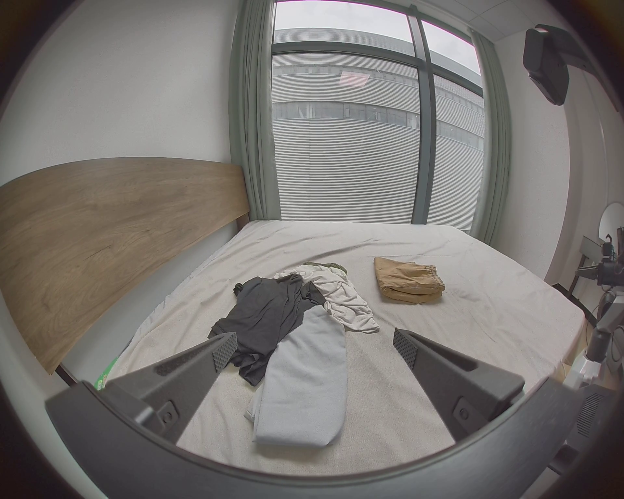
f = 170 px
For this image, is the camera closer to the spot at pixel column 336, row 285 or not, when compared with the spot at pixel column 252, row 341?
no
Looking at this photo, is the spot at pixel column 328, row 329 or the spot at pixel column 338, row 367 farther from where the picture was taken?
spot at pixel column 328, row 329
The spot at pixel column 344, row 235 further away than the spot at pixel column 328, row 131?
no
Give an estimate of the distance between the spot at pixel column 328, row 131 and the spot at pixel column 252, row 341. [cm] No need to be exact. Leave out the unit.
155
